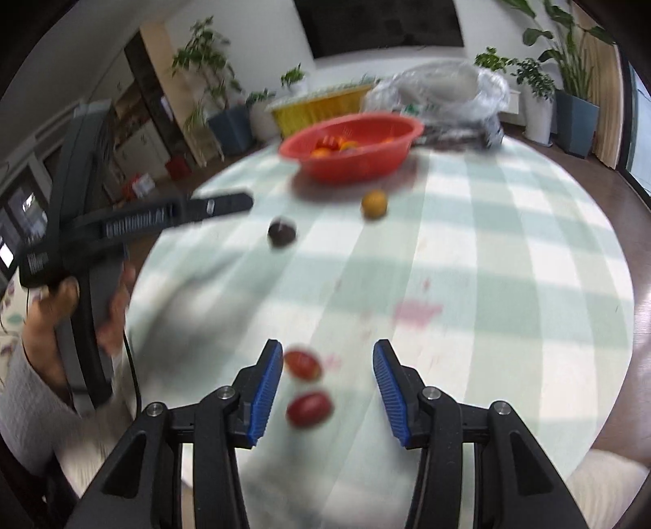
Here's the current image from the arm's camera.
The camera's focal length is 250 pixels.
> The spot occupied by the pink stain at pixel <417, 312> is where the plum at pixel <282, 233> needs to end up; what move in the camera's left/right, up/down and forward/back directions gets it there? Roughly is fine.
0.10 m to the right, 0.07 m down, 0.07 m back
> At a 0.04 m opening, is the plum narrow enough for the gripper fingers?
Yes
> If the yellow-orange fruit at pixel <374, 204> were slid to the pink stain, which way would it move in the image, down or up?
Down
